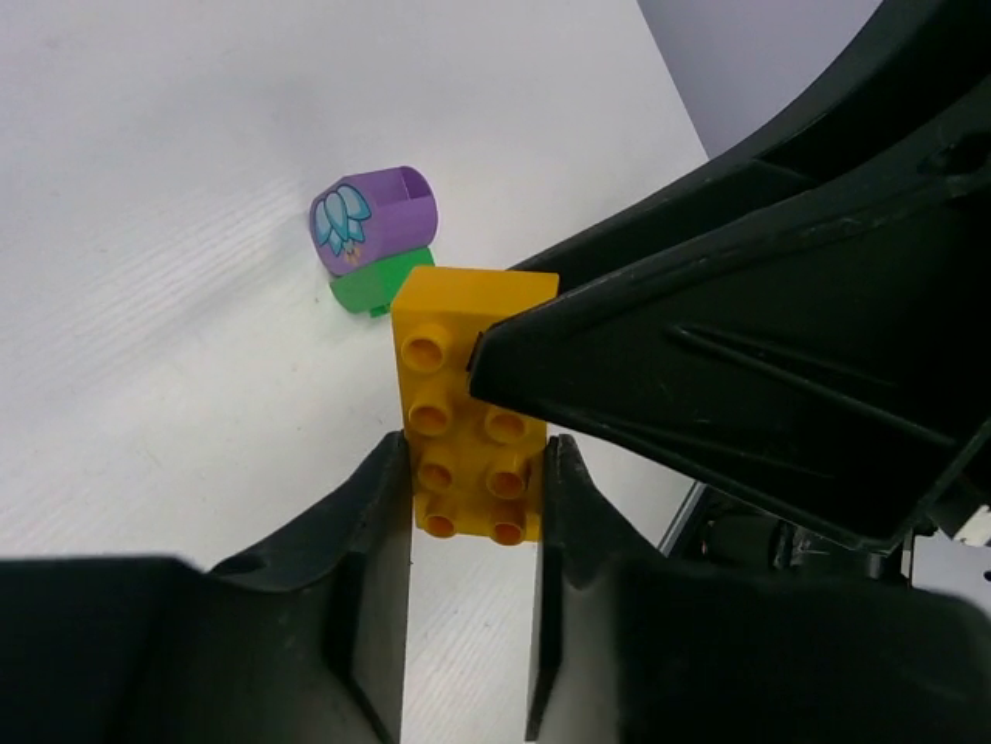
> If this scene were split into depth-ordered layers for compositing, would the layer for the purple lego at pixel <377, 216> sit above the layer for the yellow brick at pixel <476, 453>?
No
> Pulled directly away from the camera, would the purple lego at pixel <377, 216> lead the way ahead of the yellow brick at pixel <476, 453>?
Yes
